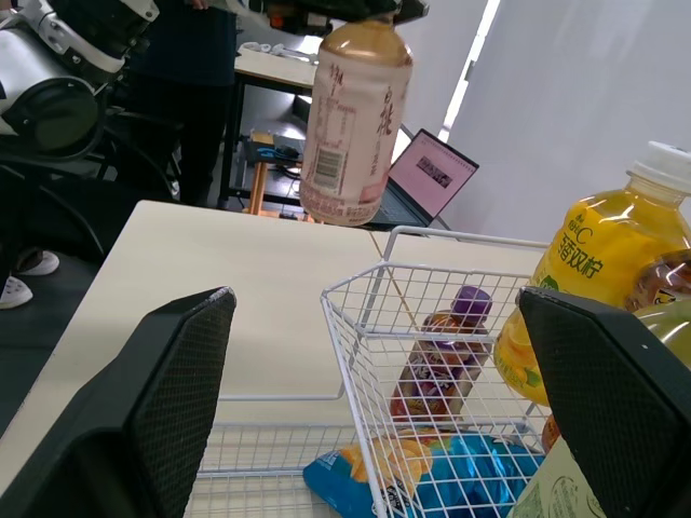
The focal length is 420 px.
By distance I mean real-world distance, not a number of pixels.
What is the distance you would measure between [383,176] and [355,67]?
68mm

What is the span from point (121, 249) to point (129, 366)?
60.0 centimetres

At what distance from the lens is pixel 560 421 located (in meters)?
0.087

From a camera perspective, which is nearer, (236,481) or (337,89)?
(337,89)

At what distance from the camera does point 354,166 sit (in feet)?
0.840

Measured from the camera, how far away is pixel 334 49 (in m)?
0.230

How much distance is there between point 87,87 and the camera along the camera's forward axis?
307 millimetres

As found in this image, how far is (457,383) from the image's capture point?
14.66 inches

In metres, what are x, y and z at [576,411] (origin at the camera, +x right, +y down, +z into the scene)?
(0.044, 0.028, 0.080)

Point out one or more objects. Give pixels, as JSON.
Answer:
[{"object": "purple bottle", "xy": [431, 367]}]

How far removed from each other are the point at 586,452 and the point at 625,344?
0.023 metres

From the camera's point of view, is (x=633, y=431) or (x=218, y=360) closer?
(x=633, y=431)

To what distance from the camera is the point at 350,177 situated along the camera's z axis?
259 millimetres

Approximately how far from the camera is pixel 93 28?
29.3cm

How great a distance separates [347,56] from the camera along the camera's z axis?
0.228 m

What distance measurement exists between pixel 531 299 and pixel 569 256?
6.63 inches

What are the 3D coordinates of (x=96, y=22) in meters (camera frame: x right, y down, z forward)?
(-0.174, -0.169, 0.291)

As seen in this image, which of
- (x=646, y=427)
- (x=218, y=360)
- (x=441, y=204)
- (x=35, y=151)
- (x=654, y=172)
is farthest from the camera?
(x=441, y=204)
